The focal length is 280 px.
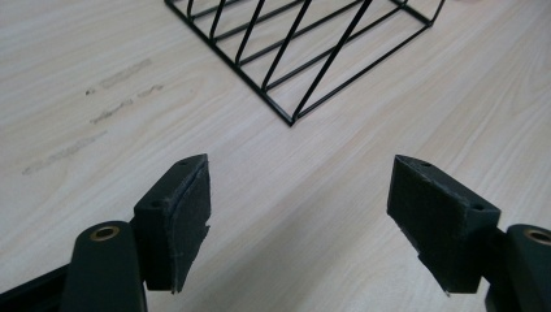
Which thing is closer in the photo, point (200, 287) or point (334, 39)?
point (200, 287)

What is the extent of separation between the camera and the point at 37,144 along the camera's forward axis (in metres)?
0.170

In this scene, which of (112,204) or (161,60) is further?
(161,60)

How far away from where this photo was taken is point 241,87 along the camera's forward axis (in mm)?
209

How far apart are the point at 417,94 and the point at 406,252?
13.0 centimetres

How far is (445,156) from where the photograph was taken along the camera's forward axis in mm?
202

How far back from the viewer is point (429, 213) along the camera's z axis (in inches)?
3.14

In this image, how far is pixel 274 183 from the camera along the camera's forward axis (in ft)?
0.580

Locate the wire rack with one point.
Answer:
[306,44]

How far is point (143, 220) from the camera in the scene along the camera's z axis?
6.6cm

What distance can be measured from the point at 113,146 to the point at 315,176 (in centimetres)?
12.9

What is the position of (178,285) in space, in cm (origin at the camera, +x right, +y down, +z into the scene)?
(-2.4, 3.3, 7.1)

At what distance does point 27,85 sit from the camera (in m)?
0.188

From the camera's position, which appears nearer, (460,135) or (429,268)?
(429,268)

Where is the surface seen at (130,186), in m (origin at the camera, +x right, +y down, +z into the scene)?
(-0.085, 0.018, 0.165)

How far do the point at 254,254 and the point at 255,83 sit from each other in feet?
0.391

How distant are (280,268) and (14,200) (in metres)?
0.150

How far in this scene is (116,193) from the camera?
6.39 inches
